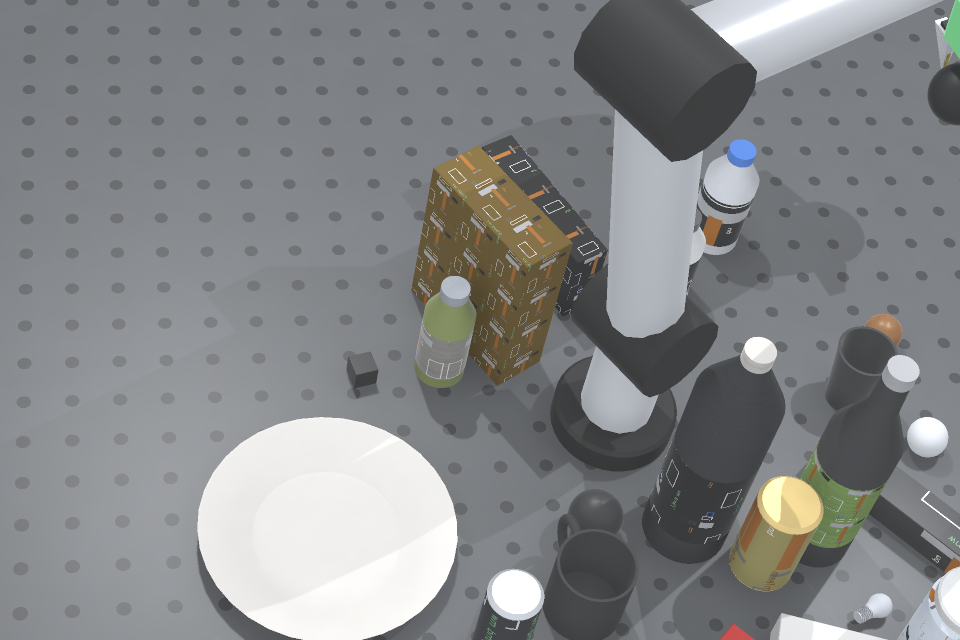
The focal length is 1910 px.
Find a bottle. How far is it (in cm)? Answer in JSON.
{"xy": [857, 461], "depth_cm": 180.8}
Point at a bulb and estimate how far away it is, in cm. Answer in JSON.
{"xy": [874, 608], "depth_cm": 191.5}
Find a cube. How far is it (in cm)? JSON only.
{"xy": [362, 369], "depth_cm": 199.7}
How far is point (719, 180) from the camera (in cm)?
210.9
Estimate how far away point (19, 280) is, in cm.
203.5
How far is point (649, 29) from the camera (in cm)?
148.4
